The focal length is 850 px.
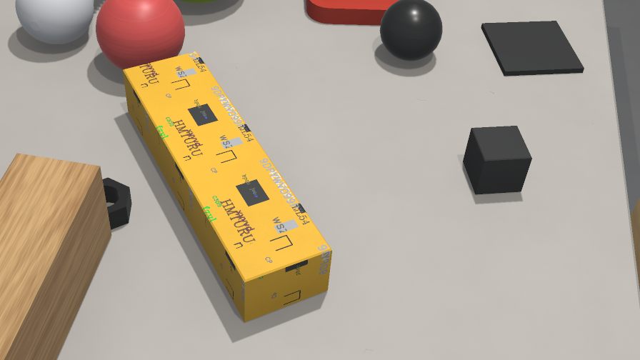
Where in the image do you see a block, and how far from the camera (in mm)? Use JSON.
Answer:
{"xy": [496, 159], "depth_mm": 482}

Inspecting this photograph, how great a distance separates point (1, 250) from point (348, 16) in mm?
322

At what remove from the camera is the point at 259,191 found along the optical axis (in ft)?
1.459

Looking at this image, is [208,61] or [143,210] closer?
[143,210]

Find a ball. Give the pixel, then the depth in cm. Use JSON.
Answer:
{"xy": [139, 31], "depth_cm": 52.1}

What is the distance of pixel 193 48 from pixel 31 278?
258 millimetres

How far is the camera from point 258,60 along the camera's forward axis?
0.581 metres

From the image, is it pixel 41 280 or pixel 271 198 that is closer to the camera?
pixel 41 280

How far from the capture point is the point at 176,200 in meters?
0.483

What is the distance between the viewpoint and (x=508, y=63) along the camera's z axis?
1.934 feet

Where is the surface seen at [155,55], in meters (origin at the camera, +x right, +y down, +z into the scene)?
(-0.104, -0.078, 0.532)

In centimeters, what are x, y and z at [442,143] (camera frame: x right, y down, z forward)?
(7.7, -2.3, 53.2)

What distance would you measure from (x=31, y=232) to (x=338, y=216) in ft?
0.564

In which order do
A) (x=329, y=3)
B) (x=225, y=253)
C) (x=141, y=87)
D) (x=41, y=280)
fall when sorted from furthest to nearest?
(x=329, y=3), (x=141, y=87), (x=225, y=253), (x=41, y=280)

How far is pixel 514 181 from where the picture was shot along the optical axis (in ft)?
1.633

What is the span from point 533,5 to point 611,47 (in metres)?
1.596

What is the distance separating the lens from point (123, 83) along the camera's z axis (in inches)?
21.80

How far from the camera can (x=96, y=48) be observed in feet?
1.897

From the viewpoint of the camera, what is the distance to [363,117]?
0.545 metres

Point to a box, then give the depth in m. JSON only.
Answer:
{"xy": [227, 186], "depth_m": 0.446}
